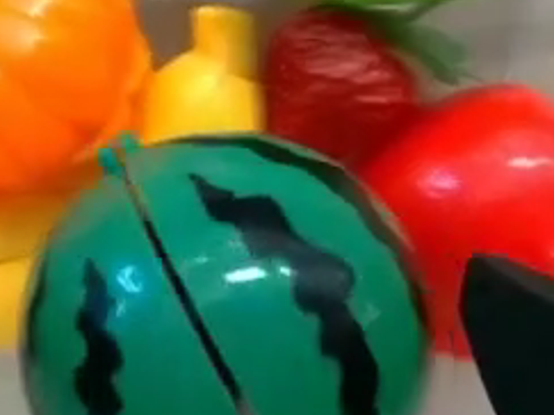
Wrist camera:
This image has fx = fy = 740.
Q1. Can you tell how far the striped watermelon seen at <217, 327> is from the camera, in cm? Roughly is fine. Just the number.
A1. 9

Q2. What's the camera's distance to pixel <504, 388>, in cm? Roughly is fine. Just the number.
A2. 10

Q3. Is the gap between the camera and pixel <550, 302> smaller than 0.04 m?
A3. Nope

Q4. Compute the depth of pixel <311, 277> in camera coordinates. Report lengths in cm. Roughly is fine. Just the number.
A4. 10

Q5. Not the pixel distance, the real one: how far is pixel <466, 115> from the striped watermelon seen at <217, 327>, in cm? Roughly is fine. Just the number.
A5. 8

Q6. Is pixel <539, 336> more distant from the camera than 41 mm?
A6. Yep

